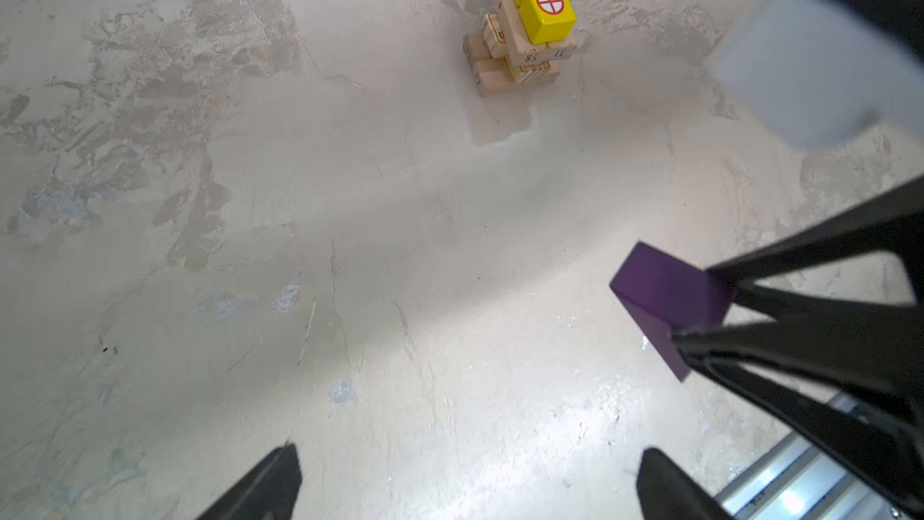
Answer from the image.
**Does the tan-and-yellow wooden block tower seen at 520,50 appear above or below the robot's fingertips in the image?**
In the image, the tan-and-yellow wooden block tower seen at 520,50 is above the robot's fingertips.

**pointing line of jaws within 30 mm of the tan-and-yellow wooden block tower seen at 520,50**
no

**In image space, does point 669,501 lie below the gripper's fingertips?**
Yes.

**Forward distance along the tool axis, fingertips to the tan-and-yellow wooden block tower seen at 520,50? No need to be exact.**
Estimated 9 in.

